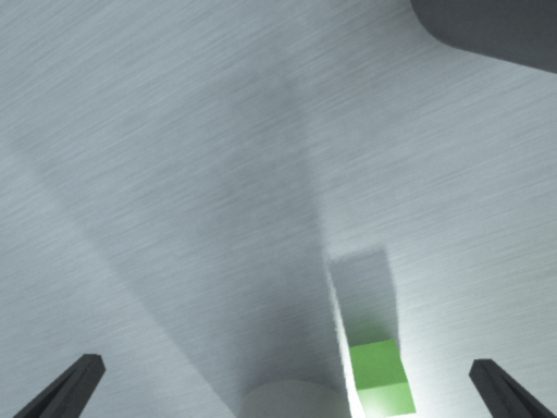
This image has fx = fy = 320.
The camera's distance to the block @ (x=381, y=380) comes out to 129 millimetres.
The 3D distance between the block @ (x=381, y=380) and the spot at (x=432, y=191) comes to 79 millimetres.
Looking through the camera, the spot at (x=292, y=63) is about 96 millimetres away.
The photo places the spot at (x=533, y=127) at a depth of 101 millimetres.
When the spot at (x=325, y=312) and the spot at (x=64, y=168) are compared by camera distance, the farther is the spot at (x=325, y=312).
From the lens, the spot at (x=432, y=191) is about 112 millimetres away.
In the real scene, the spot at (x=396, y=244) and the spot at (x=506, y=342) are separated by 75 millimetres, point to point.
